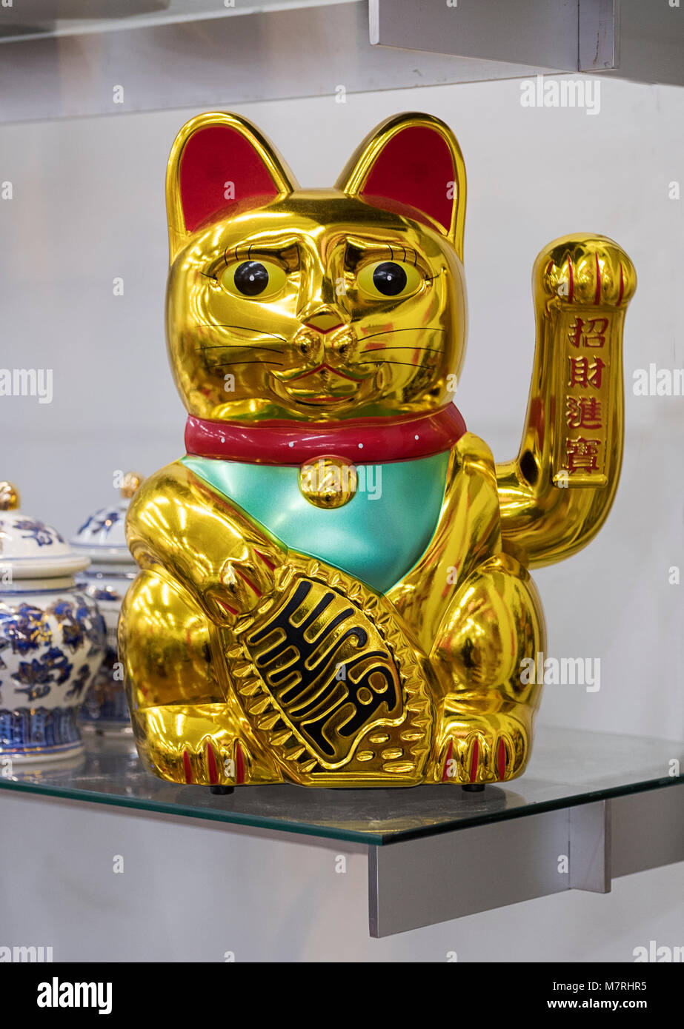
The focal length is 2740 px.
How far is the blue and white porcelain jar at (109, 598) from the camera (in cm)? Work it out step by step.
Edge pixels: (125, 474), (112, 733)
Actual span ≈ 12.1 cm
Span in the image = sqrt((125 - 112)^2 + (733 - 474)^2) = 259 px
Depth = focal length * actual span / span in the image = 2740 * 12.1 / 259 = 128.0 cm
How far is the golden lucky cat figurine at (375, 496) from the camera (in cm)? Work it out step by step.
Edge pixels: (405, 112), (400, 786)
Actual span ≈ 26.9 cm
Span in the image = sqrt((405 - 400)^2 + (786 - 112)^2) = 674 px
Depth = focal length * actual span / span in the image = 2740 * 26.9 / 674 = 109.4 cm
